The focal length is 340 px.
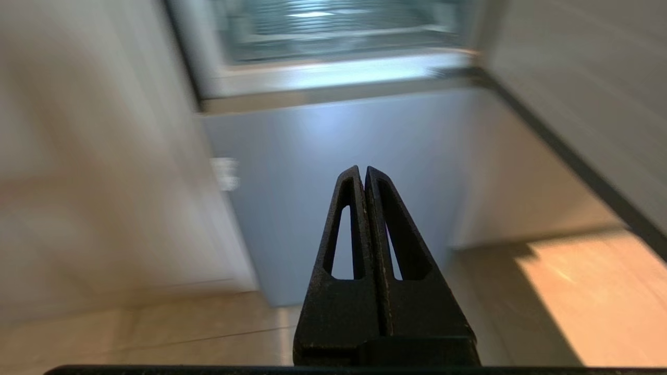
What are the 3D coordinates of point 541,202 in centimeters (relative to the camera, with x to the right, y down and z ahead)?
(66.2, 6.0, 111.3)

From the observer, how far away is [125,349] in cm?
110.7

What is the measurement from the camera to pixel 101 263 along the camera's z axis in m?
1.012

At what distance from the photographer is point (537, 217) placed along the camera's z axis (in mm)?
1175

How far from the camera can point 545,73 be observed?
1.645ft

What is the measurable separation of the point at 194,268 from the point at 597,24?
1.118m

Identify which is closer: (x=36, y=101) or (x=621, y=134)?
(x=621, y=134)

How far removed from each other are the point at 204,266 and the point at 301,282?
0.315 meters

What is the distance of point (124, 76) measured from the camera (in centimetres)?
65.0

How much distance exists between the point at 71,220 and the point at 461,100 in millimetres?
986

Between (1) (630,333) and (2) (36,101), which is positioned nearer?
(2) (36,101)

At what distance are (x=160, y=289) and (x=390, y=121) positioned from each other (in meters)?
0.953

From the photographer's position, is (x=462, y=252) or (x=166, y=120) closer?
(x=166, y=120)

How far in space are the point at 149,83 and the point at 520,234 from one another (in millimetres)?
1220

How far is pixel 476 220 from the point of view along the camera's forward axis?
1129 mm

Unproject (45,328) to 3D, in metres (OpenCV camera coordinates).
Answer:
(-0.981, 0.490, 1.160)

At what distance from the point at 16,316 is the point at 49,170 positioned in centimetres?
72.4

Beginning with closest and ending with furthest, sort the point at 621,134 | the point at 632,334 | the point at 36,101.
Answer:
the point at 621,134, the point at 36,101, the point at 632,334

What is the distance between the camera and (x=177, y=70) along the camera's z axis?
66.3 centimetres

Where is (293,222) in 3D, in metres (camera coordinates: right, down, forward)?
(-0.108, 0.097, 0.880)

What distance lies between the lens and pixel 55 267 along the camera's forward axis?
0.998m

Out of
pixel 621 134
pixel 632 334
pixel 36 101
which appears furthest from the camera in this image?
pixel 632 334

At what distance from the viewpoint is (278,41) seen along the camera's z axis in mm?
690
